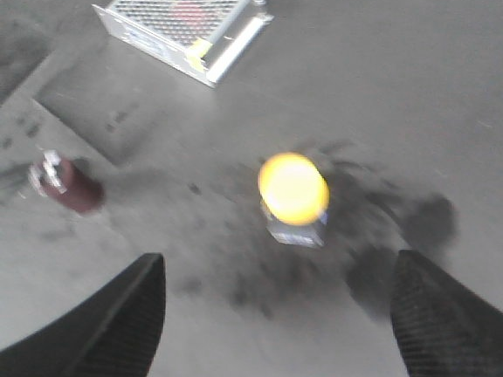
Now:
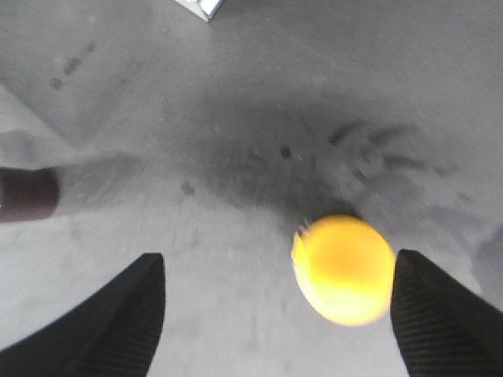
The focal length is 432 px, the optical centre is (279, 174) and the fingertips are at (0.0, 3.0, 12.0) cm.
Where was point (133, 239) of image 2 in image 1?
[154, 226]
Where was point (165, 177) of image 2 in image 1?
[179, 182]
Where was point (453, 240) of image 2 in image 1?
[384, 212]
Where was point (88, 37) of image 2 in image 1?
[133, 100]
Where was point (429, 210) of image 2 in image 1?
[365, 194]
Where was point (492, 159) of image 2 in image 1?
[407, 159]
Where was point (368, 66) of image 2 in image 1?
[317, 108]
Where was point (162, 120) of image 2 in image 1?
[179, 147]
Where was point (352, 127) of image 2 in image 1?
[308, 144]
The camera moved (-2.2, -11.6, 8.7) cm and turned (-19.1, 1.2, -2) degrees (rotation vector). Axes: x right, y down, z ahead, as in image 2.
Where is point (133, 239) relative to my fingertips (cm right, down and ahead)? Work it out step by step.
In image 1: (154, 226)
Lens distortion: small
Corrected for the turn = (154, 226) rotated by (19.1, -1.2, 2) degrees = (143, 75)
Disparity in y = 75 − 239 = -164 px
Pixels from centre = 75 − 174 = -99 px
Depth = (focal length × move down − pixels from centre × move ahead) / disparity = (432 × (-11.6) − (-99) × 8.7) / (-164) = (-5011.2 − (-861.3)) / (-164) = -4149.9 / (-164) = 25.3 cm
Right of the camera = (x − centre x) × depth / focal length = (133 − 279) × 25.3 / 432 = -8.6 cm
Down from the camera = (y − centre y) × depth / focal length = (239 − 174) × 25.3 / 432 = 3.8 cm
From the fingertips = (right, down, depth) − fingertips = (-8.6, 3.8, 25.3) − (0.0, 3.0, 12.0) = (-8.6, 0.8, 13.3) cm
Between the fingers? no
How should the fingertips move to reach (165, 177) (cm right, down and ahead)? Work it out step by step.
In image 1: (179, 182)
Lens distortion: small
Corrected for the turn = (179, 182) rotated by (19.1, -1.2, 2) degrees = (166, 29)
Disparity in y = 29 − 177 = -148 px
Pixels from centre = 29 − 174 = -145 px
Depth = (focal length × move down − pixels from centre × move ahead) / disparity = (432 × (-11.6) − (-145) × 8.7) / (-148) = (-5011.2 − (-1261.5)) / (-148) = -3749.7 / (-148) = 25.3 cm
Right of the camera = (x − centre x) × depth / focal length = (165 − 279) × 25.3 / 432 = -6.7 cm
Down from the camera = (y − centre y) × depth / focal length = (177 − 174) × 25.3 / 432 = 0.2 cm
From the fingertips = (right, down, depth) − fingertips = (-6.7, 0.2, 25.3) − (0.0, 3.0, 12.0) = (-6.7, -2.8, 13.3) cm
Between the fingers? no
